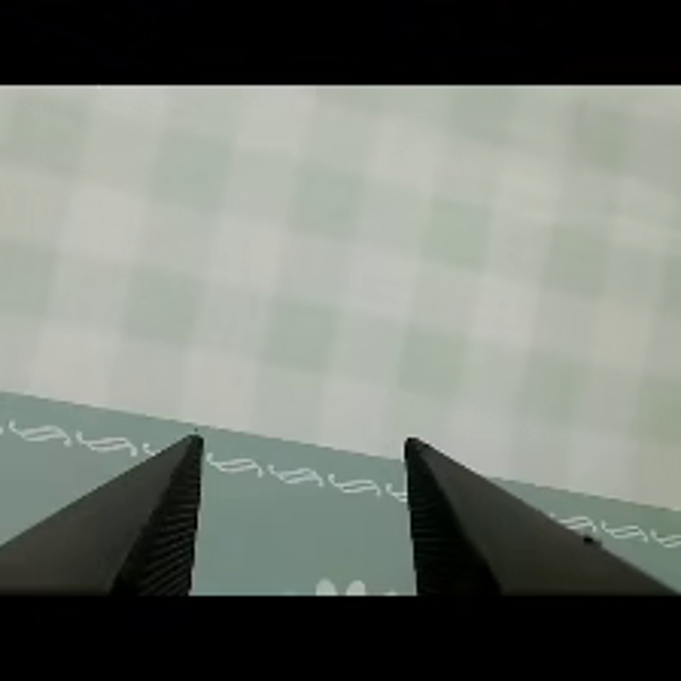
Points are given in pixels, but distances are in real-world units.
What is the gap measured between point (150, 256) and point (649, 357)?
0.989 feet

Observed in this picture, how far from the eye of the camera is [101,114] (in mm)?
389

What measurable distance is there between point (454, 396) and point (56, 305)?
0.739ft

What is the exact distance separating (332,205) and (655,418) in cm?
23.6

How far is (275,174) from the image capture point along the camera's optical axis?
0.404 meters

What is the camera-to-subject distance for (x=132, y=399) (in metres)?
0.387

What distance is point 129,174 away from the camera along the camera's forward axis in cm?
39.1

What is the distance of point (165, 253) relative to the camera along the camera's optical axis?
0.393 metres

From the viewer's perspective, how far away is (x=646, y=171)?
17.39 inches

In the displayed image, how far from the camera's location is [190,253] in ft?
1.297

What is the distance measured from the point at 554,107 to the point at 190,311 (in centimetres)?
24.5

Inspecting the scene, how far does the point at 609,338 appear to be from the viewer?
0.440 metres

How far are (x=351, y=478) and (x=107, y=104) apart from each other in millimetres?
243

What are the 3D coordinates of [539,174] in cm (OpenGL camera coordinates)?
(13.1, 10.5, -43.0)

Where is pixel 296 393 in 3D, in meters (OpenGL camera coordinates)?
(-0.012, -0.023, -0.405)

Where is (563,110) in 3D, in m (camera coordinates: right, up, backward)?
(0.146, 0.143, -0.432)

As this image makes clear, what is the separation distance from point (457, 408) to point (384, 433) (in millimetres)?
46

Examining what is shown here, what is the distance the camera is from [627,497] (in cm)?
44.3
